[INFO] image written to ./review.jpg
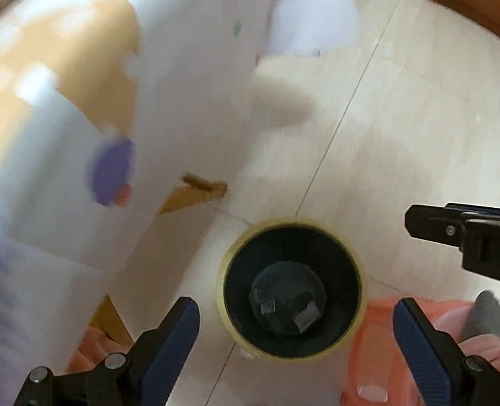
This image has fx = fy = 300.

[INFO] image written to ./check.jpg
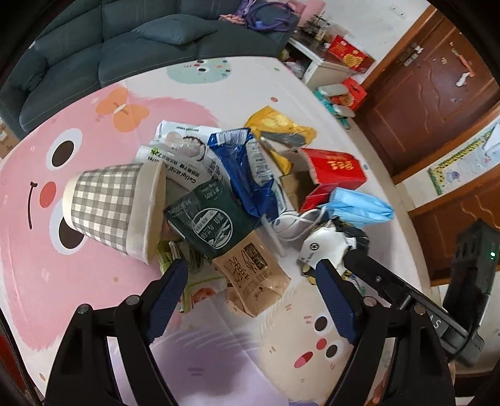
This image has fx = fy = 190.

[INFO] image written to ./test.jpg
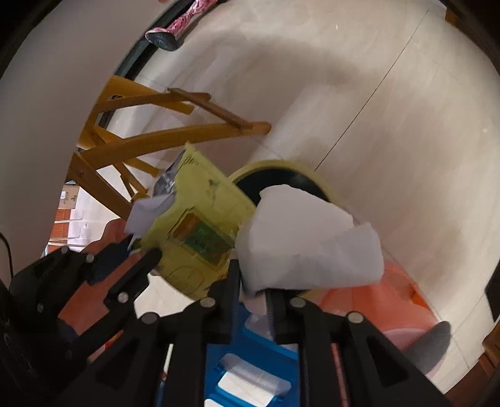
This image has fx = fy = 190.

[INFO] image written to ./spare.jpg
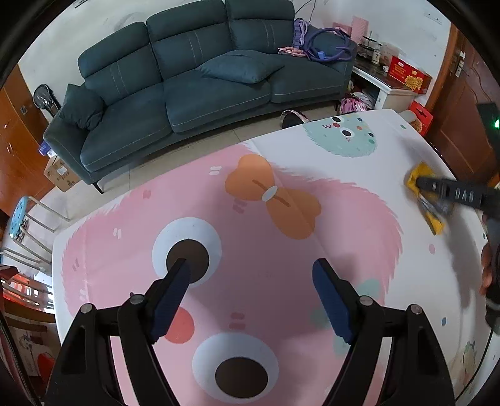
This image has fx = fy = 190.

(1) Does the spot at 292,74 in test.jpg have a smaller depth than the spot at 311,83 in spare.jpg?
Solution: yes
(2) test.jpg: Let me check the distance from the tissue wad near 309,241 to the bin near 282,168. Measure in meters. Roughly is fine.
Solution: approx. 0.21m
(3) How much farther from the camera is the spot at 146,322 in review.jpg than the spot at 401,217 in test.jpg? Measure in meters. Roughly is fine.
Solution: 0.28m
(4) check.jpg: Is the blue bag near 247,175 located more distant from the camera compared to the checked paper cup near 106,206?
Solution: yes
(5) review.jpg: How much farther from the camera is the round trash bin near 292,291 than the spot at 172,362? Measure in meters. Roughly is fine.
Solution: approx. 0.57m
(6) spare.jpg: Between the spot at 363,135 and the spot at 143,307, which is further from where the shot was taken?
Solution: the spot at 363,135
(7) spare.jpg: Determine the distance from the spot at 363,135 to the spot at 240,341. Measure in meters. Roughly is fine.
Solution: approx. 0.29m
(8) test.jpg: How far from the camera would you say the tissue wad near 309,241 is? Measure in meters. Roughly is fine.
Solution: approx. 0.09m
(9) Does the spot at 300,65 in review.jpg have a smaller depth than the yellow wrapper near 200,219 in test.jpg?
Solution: no
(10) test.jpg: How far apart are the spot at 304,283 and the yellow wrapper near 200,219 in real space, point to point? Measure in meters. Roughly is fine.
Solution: approx. 0.08m
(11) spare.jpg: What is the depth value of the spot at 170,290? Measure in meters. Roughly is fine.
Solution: approx. 0.08m
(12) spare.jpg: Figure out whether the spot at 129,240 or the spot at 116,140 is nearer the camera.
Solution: the spot at 129,240
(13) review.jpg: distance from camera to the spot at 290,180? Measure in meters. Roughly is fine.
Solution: approx. 0.73m
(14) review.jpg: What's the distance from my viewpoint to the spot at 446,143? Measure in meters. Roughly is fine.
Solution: approx. 0.74m
